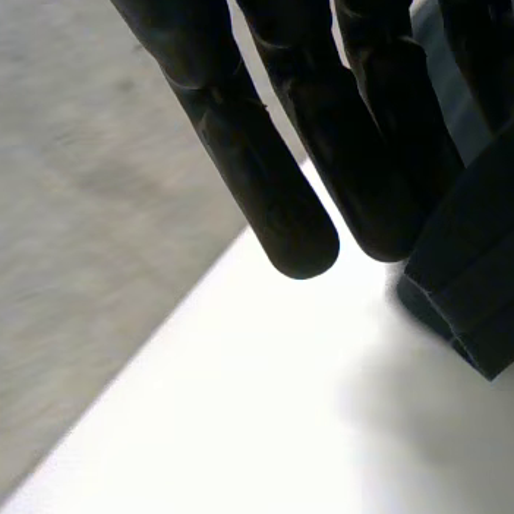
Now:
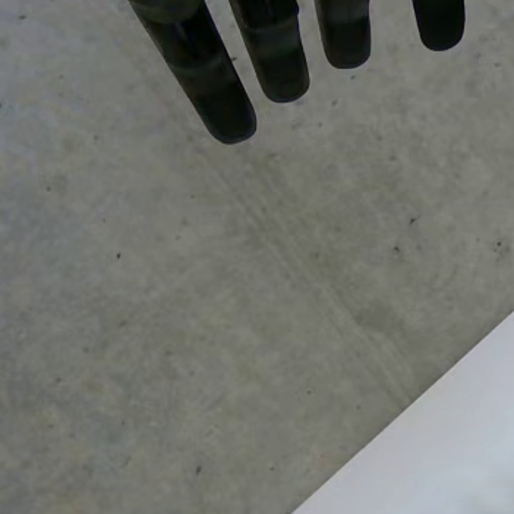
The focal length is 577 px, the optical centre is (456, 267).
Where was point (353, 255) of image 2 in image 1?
[55, 96]
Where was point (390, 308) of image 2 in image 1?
[133, 166]
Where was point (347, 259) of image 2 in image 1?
[46, 102]
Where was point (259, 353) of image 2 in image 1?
out of view
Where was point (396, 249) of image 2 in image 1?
[124, 85]
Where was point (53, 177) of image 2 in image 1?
out of view
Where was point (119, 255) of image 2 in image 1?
out of view
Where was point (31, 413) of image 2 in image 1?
out of view
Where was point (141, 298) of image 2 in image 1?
out of view
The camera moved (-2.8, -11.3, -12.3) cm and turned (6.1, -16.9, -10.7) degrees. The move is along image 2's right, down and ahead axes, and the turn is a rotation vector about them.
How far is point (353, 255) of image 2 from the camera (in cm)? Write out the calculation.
In image 1: (55, 96)
Lens distortion: too large to triangulate
Depth ≈ 65.7 cm
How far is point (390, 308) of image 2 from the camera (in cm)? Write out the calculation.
In image 1: (133, 166)
Lens distortion: small
Without the rotation = (133, 166) rotated by (-6.1, 16.9, 10.7) degrees = (348, 199)
Parallax in y = 199 - 308 = -109 px
Pixels from centre = 199 - 267 = -68 px
Depth = (focal length * move down - pixels from centre * move ahead) / parallax = (577 * (-11.3) - (-68) * (-12.3)) / (-109) = (-6520.1 - 836.4) / (-109) = -7356.5 / (-109) = 67.5 cm
